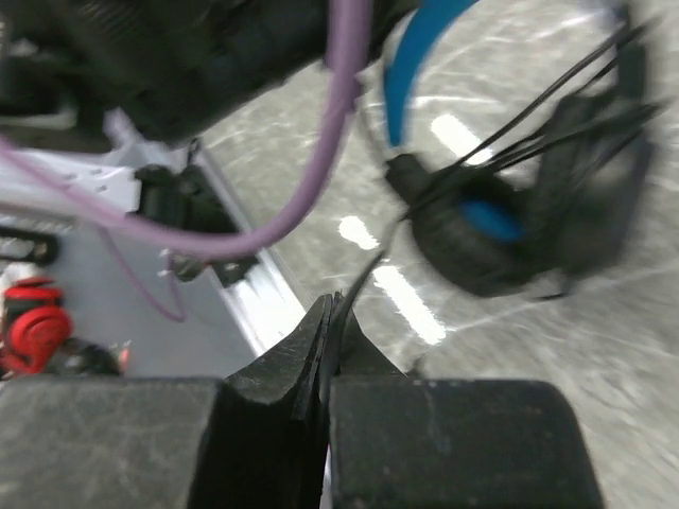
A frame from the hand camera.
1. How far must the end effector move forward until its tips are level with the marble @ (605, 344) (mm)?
94 millimetres
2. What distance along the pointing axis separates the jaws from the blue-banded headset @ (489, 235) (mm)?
99 millimetres
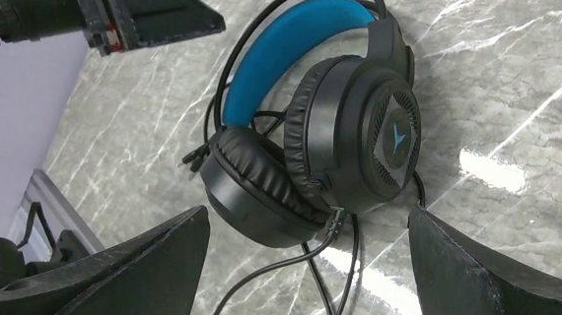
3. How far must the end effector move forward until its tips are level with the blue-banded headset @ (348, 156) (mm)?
62 millimetres
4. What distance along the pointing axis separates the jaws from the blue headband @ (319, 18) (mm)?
226 millimetres
